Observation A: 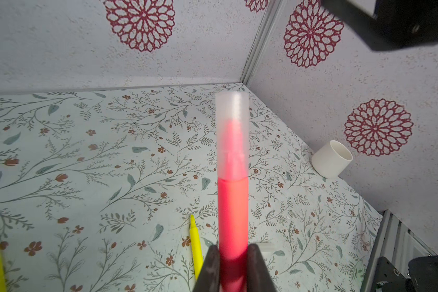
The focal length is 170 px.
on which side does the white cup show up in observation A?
right
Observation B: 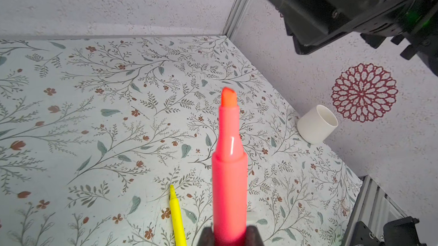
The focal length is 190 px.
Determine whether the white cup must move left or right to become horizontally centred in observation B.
left
